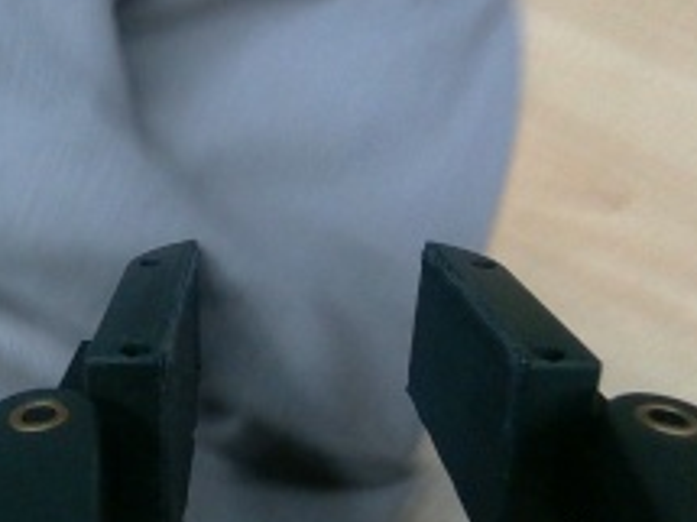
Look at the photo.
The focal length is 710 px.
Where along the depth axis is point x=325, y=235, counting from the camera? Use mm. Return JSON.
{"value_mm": 130}
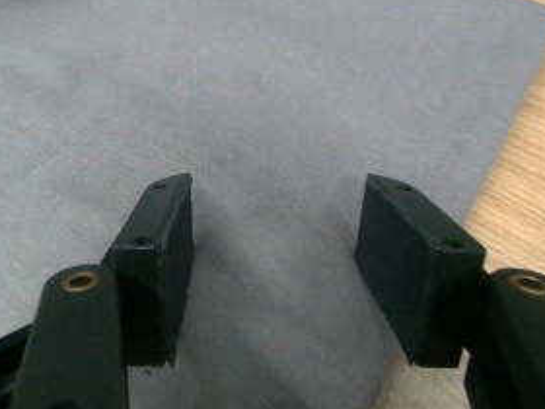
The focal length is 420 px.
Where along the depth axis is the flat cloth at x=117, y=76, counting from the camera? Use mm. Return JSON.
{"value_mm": 137}
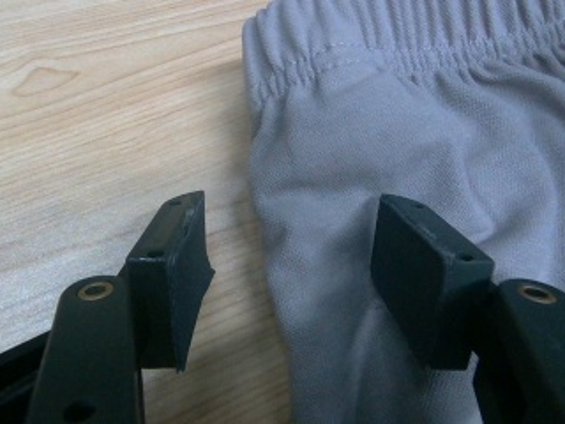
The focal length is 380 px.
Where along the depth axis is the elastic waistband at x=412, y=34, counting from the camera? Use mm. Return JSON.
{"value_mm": 153}
